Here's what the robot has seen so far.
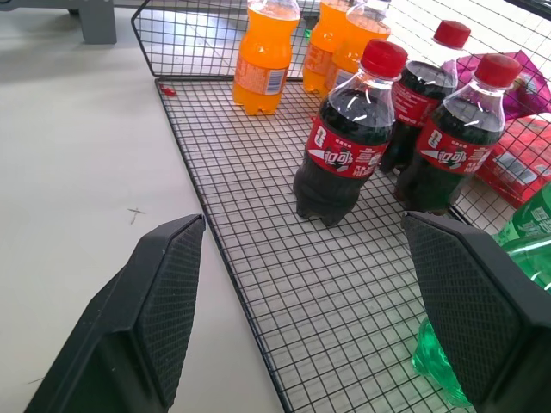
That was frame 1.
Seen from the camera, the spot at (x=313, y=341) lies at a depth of 238 millimetres.
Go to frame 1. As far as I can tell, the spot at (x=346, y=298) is 269 millimetres from the camera.
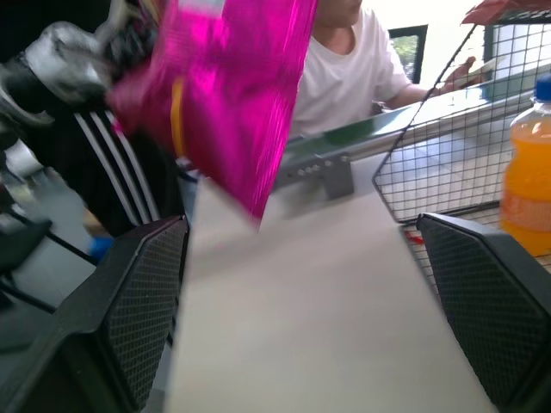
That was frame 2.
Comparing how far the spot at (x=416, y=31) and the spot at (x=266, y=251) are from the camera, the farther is the spot at (x=416, y=31).
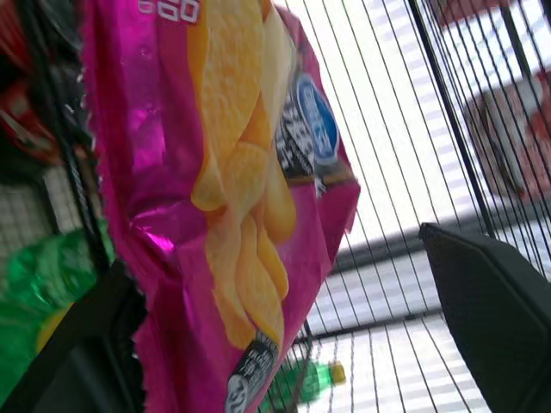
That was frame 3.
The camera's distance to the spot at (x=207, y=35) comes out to 75 millimetres.
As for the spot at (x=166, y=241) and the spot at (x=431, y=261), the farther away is the spot at (x=431, y=261).
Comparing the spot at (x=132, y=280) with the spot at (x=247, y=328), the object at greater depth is the spot at (x=247, y=328).
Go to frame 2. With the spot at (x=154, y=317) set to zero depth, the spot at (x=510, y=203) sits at 231 millimetres.
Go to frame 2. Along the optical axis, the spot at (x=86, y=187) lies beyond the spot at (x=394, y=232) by 428 millimetres.
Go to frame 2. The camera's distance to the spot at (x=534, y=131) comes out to 266 millimetres.
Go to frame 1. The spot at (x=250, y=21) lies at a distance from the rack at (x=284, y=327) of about 308 millimetres.
